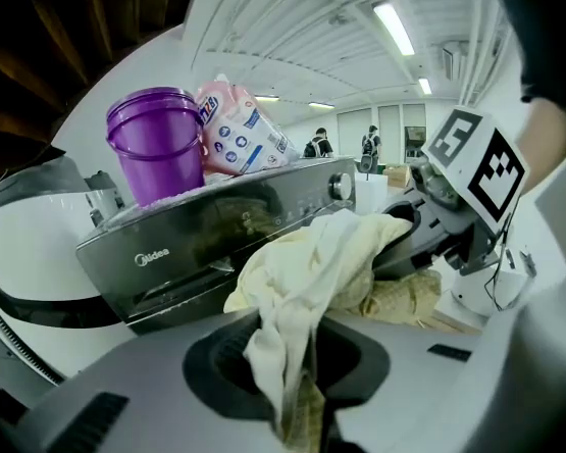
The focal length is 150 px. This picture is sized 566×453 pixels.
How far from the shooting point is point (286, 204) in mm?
257

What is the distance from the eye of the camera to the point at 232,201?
20.2cm

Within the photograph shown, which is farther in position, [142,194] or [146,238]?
[142,194]

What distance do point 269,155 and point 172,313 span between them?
0.323 m

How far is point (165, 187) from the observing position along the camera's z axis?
0.651 feet

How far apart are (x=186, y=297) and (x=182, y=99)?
0.998ft

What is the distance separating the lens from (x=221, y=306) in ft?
0.709

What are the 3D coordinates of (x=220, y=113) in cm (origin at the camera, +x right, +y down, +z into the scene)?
(-11.9, -21.9, 24.7)

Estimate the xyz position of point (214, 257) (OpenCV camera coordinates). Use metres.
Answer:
(-0.096, 0.044, 0.203)

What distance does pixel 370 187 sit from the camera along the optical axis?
237.8 centimetres

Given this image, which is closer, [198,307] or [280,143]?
[198,307]

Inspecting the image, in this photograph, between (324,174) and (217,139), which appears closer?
(217,139)

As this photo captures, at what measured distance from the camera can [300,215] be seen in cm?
28.3

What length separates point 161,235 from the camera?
0.157 metres

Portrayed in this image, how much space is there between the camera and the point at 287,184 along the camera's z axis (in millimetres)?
251

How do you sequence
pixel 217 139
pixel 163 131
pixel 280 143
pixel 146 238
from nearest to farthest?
pixel 146 238, pixel 163 131, pixel 217 139, pixel 280 143

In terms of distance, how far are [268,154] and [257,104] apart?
0.406ft

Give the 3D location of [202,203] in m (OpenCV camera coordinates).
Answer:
(-0.102, -0.029, 0.179)

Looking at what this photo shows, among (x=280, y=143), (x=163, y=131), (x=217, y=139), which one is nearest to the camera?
(x=163, y=131)

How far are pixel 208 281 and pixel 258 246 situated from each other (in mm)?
93

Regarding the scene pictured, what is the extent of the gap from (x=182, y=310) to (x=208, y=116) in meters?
0.341

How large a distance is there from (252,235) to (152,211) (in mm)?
139

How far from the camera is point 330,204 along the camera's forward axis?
1.117 feet
